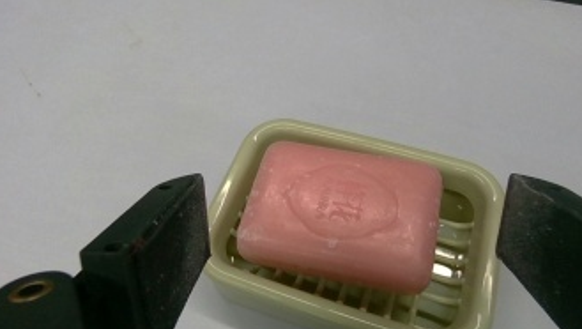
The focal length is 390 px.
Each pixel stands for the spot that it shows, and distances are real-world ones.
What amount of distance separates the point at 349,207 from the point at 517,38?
189mm

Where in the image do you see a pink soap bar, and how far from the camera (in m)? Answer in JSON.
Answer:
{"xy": [340, 213], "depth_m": 0.148}

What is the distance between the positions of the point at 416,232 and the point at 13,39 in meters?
0.318

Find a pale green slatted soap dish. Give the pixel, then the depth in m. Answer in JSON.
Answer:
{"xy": [469, 315], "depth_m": 0.136}

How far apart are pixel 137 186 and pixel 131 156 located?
0.85 inches

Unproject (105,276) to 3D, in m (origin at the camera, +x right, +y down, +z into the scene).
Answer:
(-0.032, 0.019, 0.068)

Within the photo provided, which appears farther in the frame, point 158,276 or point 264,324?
point 264,324

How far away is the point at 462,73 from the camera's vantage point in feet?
0.773

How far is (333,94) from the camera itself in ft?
0.784

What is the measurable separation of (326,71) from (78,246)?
173 millimetres

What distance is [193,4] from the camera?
0.984 ft

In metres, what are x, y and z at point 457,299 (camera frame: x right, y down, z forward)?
(0.068, 0.055, 0.149)

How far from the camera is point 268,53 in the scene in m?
0.264

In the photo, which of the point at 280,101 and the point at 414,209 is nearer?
the point at 414,209

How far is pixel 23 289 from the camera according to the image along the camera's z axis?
6.6cm

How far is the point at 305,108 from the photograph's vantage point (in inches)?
9.30

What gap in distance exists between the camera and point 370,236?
0.142 m

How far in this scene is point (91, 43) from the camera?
0.290 m
